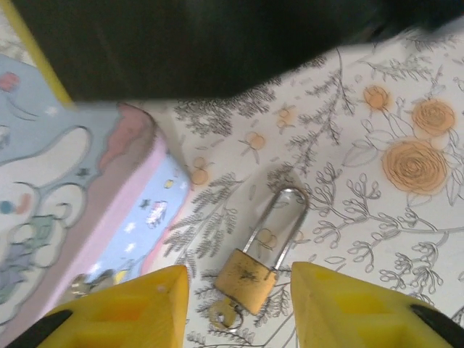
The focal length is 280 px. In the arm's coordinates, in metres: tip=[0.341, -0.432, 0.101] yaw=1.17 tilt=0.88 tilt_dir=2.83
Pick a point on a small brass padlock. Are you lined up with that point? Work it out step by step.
Small brass padlock: pixel (250, 279)
Going straight down, the gripper lands at: (252, 286)
Gap right in the picture ≈ -0.001 m
Gap up in the picture ≈ 0.004 m
Picture right, in the arm's axes = (cos(yaw), sin(yaw)) = (cos(1.17), sin(1.17)) = (0.390, 0.921)
Picture up, in the arm's axes = (-sin(yaw), cos(yaw)) = (-0.921, 0.390)
Move = gap right × picture right + gap up × picture up = -0.001 × (0.390, 0.921) + 0.004 × (-0.921, 0.390) = (-0.004, 0.001) m
New position = tip + move = (0.341, -0.432) + (-0.004, 0.001) = (0.337, -0.431) m
Distance to move = √((-0.004)² + 0.001²) = 0.004 m
Lined up (within 0.02 m)? 0.004 < 0.02, so yes
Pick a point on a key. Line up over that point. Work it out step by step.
Key: pixel (225, 315)
Going straight down, the gripper lands at: (252, 286)
Gap right in the picture ≈ -0.018 m
Gap up in the picture ≈ -0.015 m
Picture right, in the arm's axes = (cos(yaw), sin(yaw)) = (cos(1.17), sin(1.17)) = (0.390, 0.921)
Picture up, in the arm's axes = (-sin(yaw), cos(yaw)) = (-0.921, 0.390)
Move = gap right × picture right + gap up × picture up = -0.018 × (0.390, 0.921) + (-0.015) × (-0.921, 0.390) = (0.007, -0.022) m
New position = tip + move = (0.341, -0.432) + (0.007, -0.022) = (0.348, -0.454) m
Distance to move = √(0.007² + (-0.022)²) = 0.023 m
Lined up to begin with (within 0.02 m)? 0.023 ≥ 0.02, so no
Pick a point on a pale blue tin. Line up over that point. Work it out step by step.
Pale blue tin: pixel (87, 210)
Going straight down, the gripper lands at: (252, 286)
Gap right in the picture ≈ -0.064 m
Gap up in the picture ≈ 0.027 m
Picture right, in the arm's axes = (cos(yaw), sin(yaw)) = (cos(1.17), sin(1.17)) = (0.390, 0.921)
Picture up, in the arm's axes = (-sin(yaw), cos(yaw)) = (-0.921, 0.390)
Move = gap right × picture right + gap up × picture up = -0.064 × (0.390, 0.921) + 0.027 × (-0.921, 0.390) = (-0.050, -0.048) m
New position = tip + move = (0.341, -0.432) + (-0.050, -0.048) = (0.291, -0.480) m
Distance to move = √((-0.050)² + (-0.048)²) = 0.069 m
Lined up to begin with (within 0.02 m)? 0.069 ≥ 0.02, so no
